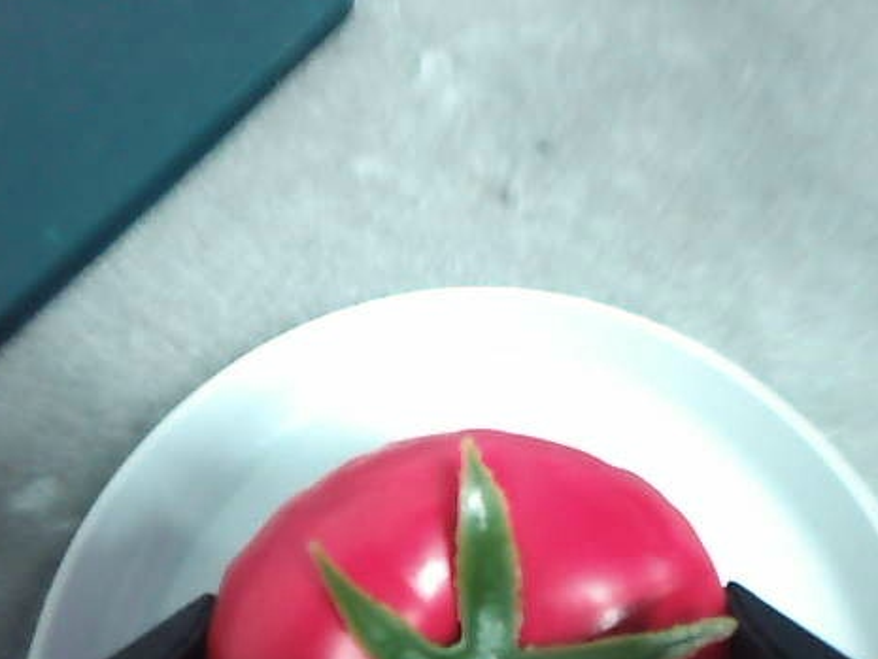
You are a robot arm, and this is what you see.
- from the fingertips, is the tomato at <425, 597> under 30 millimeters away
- Yes
